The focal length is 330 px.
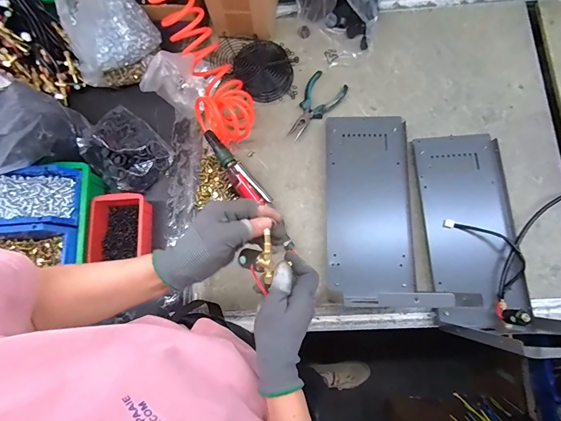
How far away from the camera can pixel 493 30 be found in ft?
2.288

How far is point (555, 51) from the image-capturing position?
68.5cm

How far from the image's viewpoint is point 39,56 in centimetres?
69.3

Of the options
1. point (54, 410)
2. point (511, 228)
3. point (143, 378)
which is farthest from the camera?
point (511, 228)

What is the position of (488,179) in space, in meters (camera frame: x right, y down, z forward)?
(0.393, -0.058, 0.625)

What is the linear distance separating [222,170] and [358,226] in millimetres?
284

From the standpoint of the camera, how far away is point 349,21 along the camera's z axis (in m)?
0.708

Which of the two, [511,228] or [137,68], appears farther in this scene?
[137,68]

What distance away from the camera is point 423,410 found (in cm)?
121.0

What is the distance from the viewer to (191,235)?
368 mm

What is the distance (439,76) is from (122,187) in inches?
26.67

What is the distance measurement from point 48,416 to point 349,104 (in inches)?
25.30

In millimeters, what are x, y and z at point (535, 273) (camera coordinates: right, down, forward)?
(463, 114, 601)

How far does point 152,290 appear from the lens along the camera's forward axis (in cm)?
37.8

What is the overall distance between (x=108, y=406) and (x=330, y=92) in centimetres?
62.2

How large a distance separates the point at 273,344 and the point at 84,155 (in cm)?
54.3

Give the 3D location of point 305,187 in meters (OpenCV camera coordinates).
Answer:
(0.050, -0.046, 0.648)

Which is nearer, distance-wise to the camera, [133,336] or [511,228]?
[133,336]

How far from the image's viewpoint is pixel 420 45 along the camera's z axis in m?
0.706

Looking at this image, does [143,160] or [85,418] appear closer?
[85,418]

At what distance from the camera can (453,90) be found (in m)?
0.682

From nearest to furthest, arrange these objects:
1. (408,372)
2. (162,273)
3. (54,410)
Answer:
(54,410) → (162,273) → (408,372)

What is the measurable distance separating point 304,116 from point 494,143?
370mm
